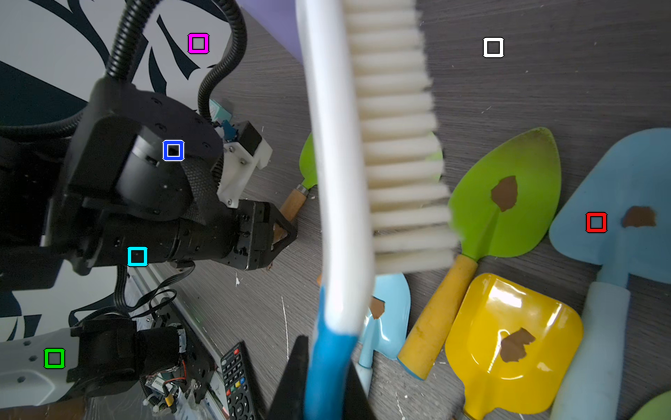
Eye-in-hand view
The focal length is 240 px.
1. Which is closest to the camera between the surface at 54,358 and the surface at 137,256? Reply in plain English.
The surface at 137,256 sits closer.
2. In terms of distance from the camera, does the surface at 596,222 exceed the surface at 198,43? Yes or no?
No
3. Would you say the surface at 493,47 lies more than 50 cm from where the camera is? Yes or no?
No
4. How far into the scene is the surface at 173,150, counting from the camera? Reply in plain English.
It's roughly 13.2 cm from the lens.
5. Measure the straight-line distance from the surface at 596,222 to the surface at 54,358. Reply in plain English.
Just about 54.2 cm.
